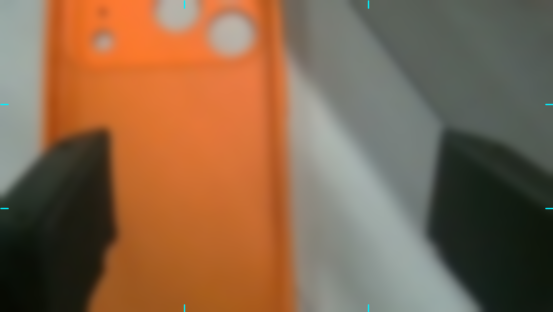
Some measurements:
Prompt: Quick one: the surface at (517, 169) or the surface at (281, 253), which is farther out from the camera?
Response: The surface at (281, 253).

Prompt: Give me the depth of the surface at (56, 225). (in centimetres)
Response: About 6.8 cm.

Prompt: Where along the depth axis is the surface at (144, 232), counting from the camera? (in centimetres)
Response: About 15.4 cm.

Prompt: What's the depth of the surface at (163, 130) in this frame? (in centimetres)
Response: About 15.8 cm.

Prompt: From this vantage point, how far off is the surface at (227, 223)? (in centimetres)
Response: About 15.5 cm.

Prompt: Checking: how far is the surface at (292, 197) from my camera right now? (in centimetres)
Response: About 15.9 cm.

